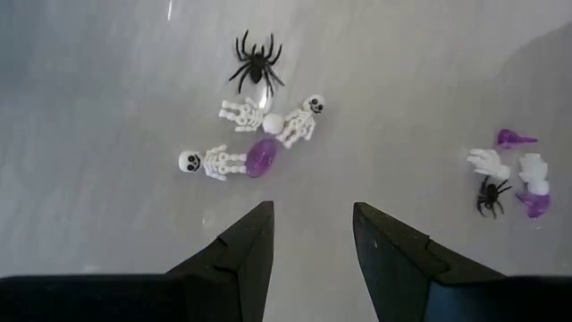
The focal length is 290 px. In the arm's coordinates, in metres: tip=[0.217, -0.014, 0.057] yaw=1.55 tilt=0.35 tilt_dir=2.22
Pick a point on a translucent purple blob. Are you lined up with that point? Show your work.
Translucent purple blob: pixel (261, 158)
Spot straight below the gripper: (274, 181)
Error right in the picture ≈ -0.007 m
Error up in the picture ≈ 0.014 m
Picture right, in the arm's axes = (cos(yaw), sin(yaw)) = (cos(1.55), sin(1.55)) = (0.021, 1.000)
Picture up, in the arm's axes = (-sin(yaw), cos(yaw)) = (-1.000, 0.021)
Move = error right × picture right + error up × picture up = -0.007 × (0.021, 1.000) + 0.014 × (-1.000, 0.021) = (-0.014, -0.007) m
Target = tip + move = (0.217, -0.014) + (-0.014, -0.007) = (0.203, -0.021) m
Length of the move = √((-0.014)² + (-0.007)²) = 0.016 m
Lined up (within 0.02 m)? 0.016 < 0.02, so yes
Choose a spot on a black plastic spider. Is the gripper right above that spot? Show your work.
Black plastic spider: pixel (256, 64)
Spot straight below the gripper: (274, 181)
Error right in the picture ≈ -0.010 m
Error up in the picture ≈ 0.066 m
Picture right, in the arm's axes = (cos(yaw), sin(yaw)) = (cos(1.55), sin(1.55)) = (0.021, 1.000)
Picture up, in the arm's axes = (-sin(yaw), cos(yaw)) = (-1.000, 0.021)
Move = error right × picture right + error up × picture up = -0.010 × (0.021, 1.000) + 0.066 × (-1.000, 0.021) = (-0.066, -0.009) m
Target = tip + move = (0.217, -0.014) + (-0.066, -0.009) = (0.151, -0.023) m
Length of the move = √((-0.066)² + (-0.009)²) = 0.067 m
Lined up (within 0.02 m)? 0.067 ≥ 0.02, so no
